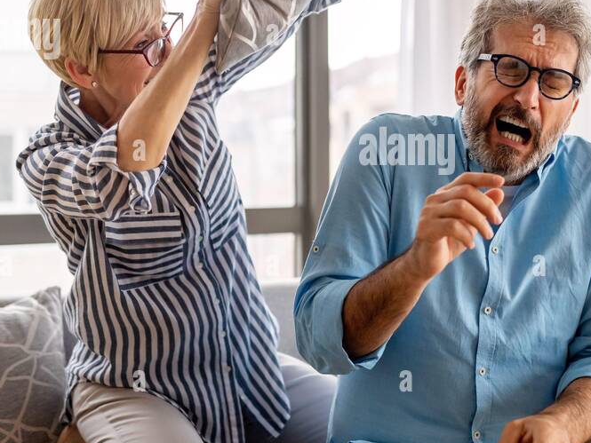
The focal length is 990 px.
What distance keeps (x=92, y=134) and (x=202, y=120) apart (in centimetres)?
20

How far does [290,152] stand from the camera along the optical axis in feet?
10.6

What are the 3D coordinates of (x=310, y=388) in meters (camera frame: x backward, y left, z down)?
(-2.01, -0.03, 0.34)

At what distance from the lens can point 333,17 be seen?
3246 mm

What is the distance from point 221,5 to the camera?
5.07 feet

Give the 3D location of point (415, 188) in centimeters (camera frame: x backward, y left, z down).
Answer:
(-167, -20, -6)

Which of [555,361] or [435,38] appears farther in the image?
[435,38]

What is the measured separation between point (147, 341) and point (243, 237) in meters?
0.26

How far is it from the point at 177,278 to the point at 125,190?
271 mm

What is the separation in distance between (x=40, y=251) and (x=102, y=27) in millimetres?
1379

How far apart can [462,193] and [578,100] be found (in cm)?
42

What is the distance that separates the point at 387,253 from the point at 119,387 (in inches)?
22.1

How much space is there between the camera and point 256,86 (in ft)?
10.4

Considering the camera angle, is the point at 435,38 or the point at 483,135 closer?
the point at 483,135

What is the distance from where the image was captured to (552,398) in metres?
1.62

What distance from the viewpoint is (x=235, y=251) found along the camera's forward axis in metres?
1.87

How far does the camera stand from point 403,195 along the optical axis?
1.67 meters

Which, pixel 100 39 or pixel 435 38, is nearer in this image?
pixel 100 39

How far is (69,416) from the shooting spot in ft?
6.61

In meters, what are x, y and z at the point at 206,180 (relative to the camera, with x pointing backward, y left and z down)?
(-1.77, 0.16, -0.07)

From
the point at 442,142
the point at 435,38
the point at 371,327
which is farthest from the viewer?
the point at 435,38

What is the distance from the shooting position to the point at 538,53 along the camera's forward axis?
161cm

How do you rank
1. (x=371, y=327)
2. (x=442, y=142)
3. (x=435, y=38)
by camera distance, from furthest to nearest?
(x=435, y=38)
(x=442, y=142)
(x=371, y=327)
